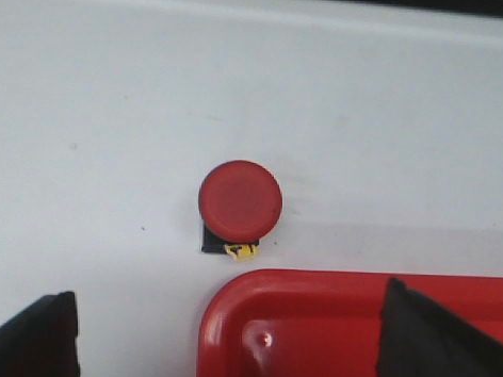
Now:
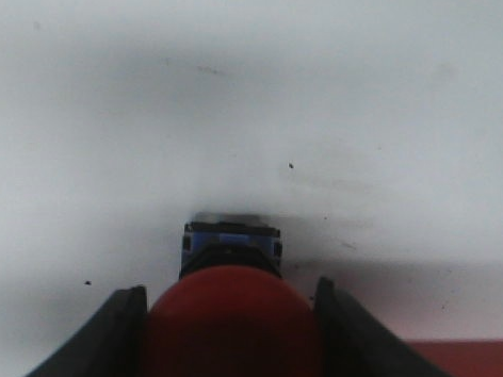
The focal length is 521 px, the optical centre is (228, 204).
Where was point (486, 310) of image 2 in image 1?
[385, 255]
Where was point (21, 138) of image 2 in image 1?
[111, 152]
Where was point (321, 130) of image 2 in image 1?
[273, 149]
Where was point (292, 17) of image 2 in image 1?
[253, 93]
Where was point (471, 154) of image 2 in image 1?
[362, 163]
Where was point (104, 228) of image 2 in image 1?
[153, 200]
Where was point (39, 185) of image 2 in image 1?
[119, 176]
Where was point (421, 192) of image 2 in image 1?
[335, 184]
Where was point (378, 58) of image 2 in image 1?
[302, 112]
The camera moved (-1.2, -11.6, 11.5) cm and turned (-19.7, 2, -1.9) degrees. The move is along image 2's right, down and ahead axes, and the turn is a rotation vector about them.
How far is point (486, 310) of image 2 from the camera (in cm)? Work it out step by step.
Same point in image 1: (385, 255)
Lens distortion: small
Without the rotation = (385, 255) rotated by (19.7, -2, 1.9) degrees = (370, 79)
Shift in y = 79 - 310 = -231 px
Pixels from centre = 79 - 204 = -125 px
Depth = (focal length · move down - pixels from centre · move ahead) / shift = (521 · (-11.6) - (-125) · 11.5) / (-231) = (-6043.6 - (-1437.5)) / (-231) = -4606.1 / (-231) = 19.9 cm
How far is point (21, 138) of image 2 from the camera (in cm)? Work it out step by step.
Same point in image 1: (111, 152)
Lens distortion: small
Without the rotation = (111, 152) rotated by (19.7, -2, 1.9) degrees = (84, -50)
Shift in y = -50 - 138 = -188 px
Pixels from centre = -50 - 204 = -254 px
Depth = (focal length · move down - pixels from centre · move ahead) / shift = (521 · (-11.6) - (-254) · 11.5) / (-188) = (-6043.6 - (-2921)) / (-188) = -3122.6 / (-188) = 16.6 cm
